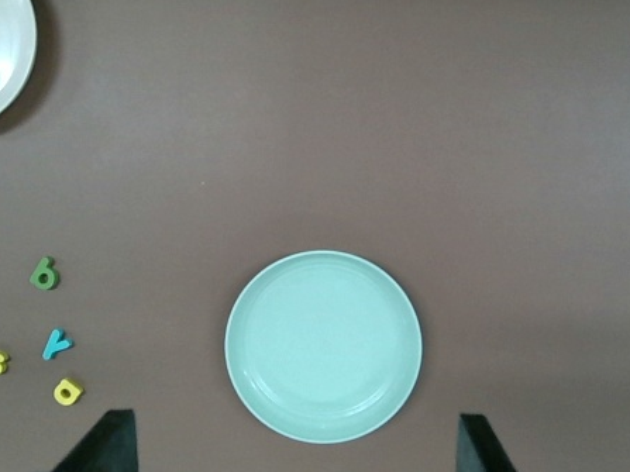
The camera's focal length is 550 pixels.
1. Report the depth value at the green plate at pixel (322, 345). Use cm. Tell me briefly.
I'd say 56.8 cm.
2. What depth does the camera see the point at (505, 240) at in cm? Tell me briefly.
I'd say 55.0 cm.
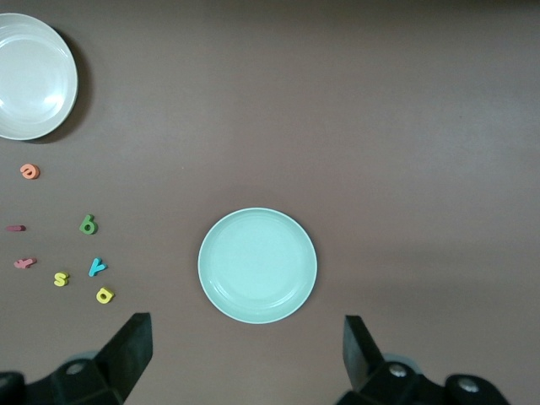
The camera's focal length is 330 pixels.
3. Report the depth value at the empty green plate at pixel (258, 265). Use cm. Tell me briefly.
I'd say 56.1 cm.
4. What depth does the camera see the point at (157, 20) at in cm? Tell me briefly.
I'd say 53.3 cm.
